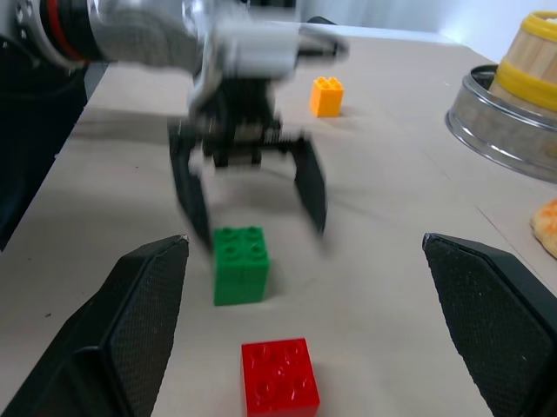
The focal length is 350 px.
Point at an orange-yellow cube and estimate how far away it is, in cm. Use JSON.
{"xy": [327, 93], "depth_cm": 41.5}
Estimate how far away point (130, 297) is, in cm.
6.5
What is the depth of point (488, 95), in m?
0.394
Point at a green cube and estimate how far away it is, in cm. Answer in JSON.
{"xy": [242, 262], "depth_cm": 20.0}
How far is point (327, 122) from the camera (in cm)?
41.9
